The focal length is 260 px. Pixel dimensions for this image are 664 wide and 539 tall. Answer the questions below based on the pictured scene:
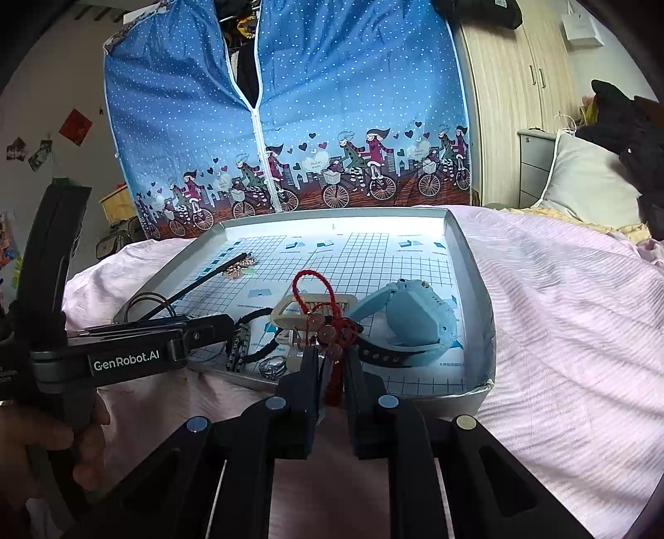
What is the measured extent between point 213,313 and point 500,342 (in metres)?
0.256

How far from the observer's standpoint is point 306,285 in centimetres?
25.1

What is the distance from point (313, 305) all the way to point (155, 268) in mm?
330

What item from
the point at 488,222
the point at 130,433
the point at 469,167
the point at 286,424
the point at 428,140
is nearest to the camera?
the point at 286,424

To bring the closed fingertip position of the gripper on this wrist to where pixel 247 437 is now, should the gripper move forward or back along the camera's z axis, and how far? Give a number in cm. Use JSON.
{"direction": "back", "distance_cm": 6.8}

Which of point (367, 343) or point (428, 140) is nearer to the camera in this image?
point (367, 343)

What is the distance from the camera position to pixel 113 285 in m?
0.327

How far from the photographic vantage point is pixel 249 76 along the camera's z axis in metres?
0.658

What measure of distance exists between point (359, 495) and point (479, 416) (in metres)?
0.078

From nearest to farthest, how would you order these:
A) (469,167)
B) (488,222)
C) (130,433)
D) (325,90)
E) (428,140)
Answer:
(130,433), (488,222), (325,90), (428,140), (469,167)

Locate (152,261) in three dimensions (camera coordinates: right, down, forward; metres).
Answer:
(-0.321, -0.051, 0.384)

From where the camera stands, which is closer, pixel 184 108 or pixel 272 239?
pixel 272 239

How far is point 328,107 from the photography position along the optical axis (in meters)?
0.693

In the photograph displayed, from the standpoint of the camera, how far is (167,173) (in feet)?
2.776

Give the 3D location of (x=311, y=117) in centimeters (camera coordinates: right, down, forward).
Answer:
(-5.5, -57.6, 71.8)

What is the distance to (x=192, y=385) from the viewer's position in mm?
172

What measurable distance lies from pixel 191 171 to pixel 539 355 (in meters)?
1.126

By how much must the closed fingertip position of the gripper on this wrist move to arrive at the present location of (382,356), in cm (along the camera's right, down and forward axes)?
(2.9, 0.1, 0.5)

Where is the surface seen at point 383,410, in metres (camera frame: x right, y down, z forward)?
(0.018, 0.039, 0.074)

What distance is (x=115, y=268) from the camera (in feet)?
1.219

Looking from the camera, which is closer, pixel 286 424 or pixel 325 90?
pixel 286 424

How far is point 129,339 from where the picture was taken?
0.277 feet

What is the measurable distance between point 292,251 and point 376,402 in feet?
0.855

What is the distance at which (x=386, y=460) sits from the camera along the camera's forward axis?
0.107 metres

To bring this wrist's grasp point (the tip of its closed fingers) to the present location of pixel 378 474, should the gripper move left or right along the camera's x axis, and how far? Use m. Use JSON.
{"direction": "right", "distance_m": 0.024}

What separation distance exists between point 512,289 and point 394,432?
0.185m

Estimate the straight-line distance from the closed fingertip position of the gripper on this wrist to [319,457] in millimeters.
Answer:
56
